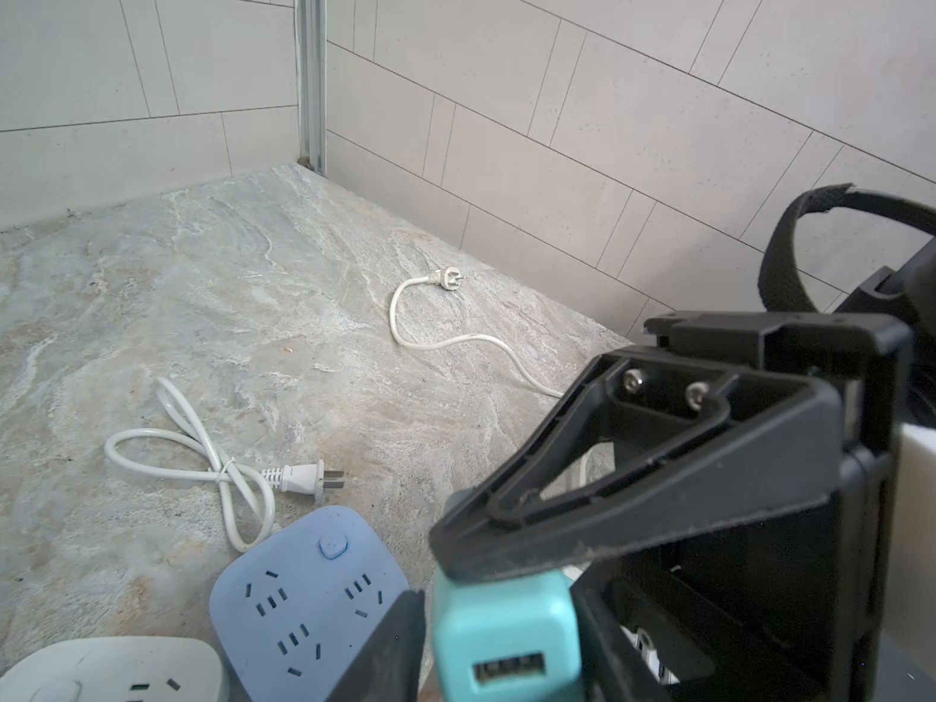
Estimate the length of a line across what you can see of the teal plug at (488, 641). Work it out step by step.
Actual size ≈ 2.6 cm
Opposite edges: (432, 641), (578, 641)
Size in pixels = 578 - 432 = 146 px
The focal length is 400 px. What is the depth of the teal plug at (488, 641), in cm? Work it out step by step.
Distance from the camera = focal length × actual size / size in pixels = 400 × 2.6 / 146 = 7.1 cm
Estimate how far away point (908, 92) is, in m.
0.44
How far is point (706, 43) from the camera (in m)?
0.47
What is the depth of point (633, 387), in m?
0.11
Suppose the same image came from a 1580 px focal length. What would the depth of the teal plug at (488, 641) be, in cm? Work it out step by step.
Distance from the camera = focal length × actual size / size in pixels = 1580 × 2.6 / 146 = 28.1 cm
